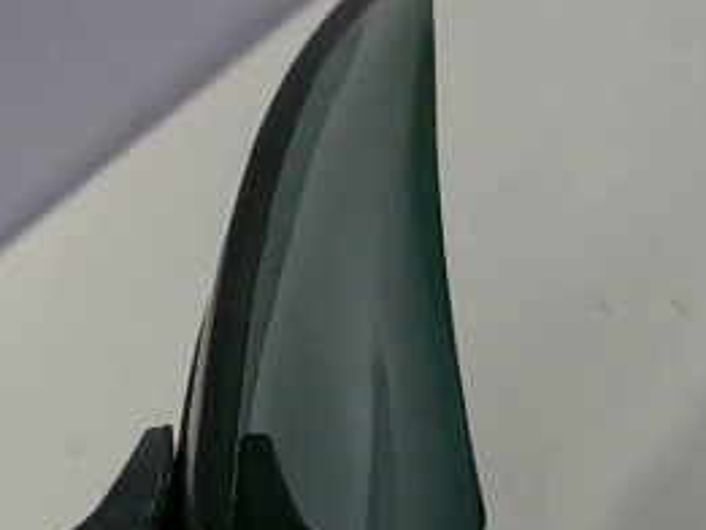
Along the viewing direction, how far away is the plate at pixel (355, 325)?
Looks like 0.182 meters.
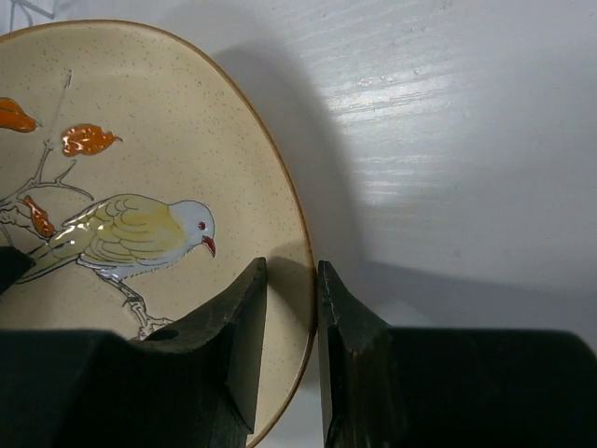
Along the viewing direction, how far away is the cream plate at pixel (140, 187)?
Looks like 0.160 meters.
